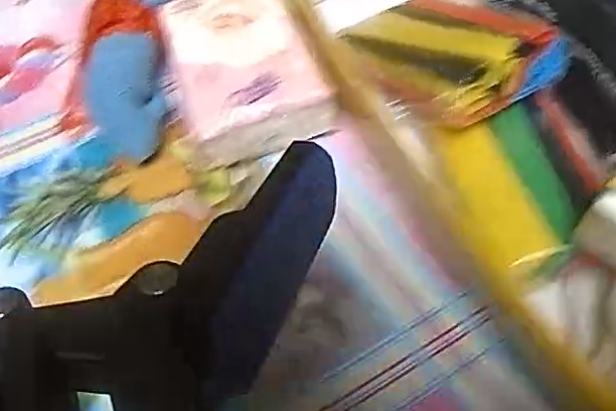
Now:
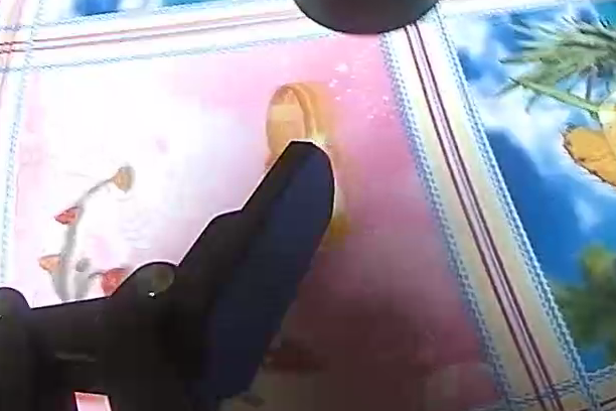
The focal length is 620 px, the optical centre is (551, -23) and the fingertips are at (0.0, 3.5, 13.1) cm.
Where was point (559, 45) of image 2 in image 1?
[39, 199]
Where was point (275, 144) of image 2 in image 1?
out of view
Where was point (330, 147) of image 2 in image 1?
out of view
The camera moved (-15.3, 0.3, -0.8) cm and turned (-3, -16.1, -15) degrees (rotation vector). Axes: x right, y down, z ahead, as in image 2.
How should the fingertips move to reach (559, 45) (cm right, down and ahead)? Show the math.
In image 1: (39, 199)
Lens distortion: too large to triangulate
Depth by eye: about 21.8 cm
Right of the camera = (x - centre x) * depth / focal length = (559 - 551) * 21.8 / 620 = 0.3 cm
Down from the camera = (y - centre y) * depth / focal length = (45 - (-23)) * 21.8 / 620 = 2.4 cm
Offset = (right, down, depth) - fingertips = (0.3, 2.4, 21.8) - (0.0, 3.5, 13.1) = (0.3, -1.1, 8.7) cm
Between the fingers? no
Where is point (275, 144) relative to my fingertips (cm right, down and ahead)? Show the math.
In image 1: out of view, so can't triangulate
Depth by eye: about 16.4 cm
Right of the camera: about -8.1 cm
Down from the camera: about 4.9 cm
Offset = (right, down, depth) - fingertips = (-8.1, 4.9, 16.4) - (0.0, 3.5, 13.1) = (-8.1, 1.4, 3.3) cm
Between the fingers? no
